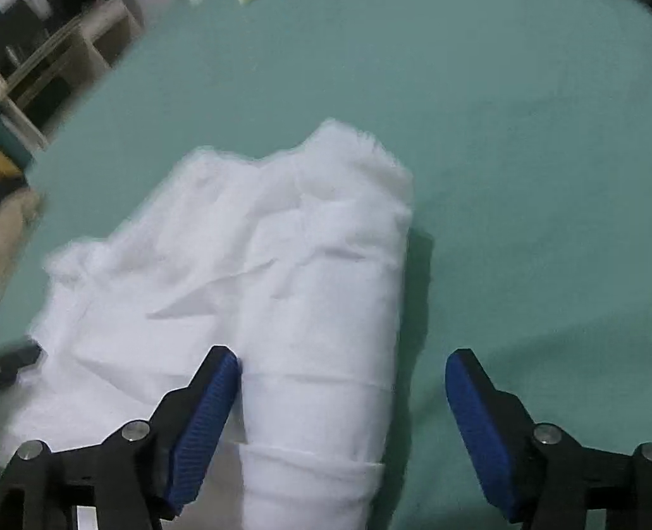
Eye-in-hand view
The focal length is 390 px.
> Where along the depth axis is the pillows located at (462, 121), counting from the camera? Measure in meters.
I can't see the pillows here.
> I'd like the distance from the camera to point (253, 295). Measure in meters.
about 0.135 m
